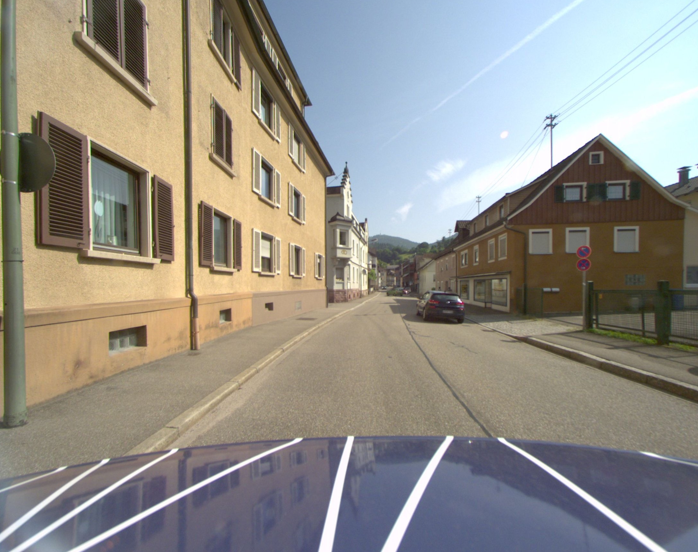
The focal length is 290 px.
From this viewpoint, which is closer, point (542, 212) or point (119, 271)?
point (119, 271)

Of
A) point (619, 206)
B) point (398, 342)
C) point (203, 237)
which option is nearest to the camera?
point (203, 237)

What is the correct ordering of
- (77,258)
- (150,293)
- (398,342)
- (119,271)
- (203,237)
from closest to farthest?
(77,258)
(119,271)
(150,293)
(203,237)
(398,342)

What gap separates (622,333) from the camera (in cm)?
954

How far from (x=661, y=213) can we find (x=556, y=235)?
5266 mm

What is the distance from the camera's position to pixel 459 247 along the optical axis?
88.3ft

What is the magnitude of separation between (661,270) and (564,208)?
5952mm

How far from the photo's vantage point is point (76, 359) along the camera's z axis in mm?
3780

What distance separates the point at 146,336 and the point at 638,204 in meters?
22.4

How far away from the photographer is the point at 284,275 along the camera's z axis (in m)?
13.4

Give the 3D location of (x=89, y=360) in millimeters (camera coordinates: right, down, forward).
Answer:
(-3532, 1154, 3969)

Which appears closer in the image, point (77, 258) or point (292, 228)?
point (77, 258)

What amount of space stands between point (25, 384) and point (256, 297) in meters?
7.31

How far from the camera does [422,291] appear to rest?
58691 millimetres

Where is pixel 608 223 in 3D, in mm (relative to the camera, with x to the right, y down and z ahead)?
(14086, -2827, 15929)

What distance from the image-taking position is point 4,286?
2.86m

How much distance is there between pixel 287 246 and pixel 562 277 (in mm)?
14955

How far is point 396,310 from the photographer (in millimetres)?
20307

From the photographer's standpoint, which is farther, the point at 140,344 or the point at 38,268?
the point at 140,344

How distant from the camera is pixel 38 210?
11.4 ft

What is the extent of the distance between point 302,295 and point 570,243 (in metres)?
15.0

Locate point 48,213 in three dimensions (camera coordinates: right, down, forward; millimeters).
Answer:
(-3583, -731, 3565)

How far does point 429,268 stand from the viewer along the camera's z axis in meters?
51.8
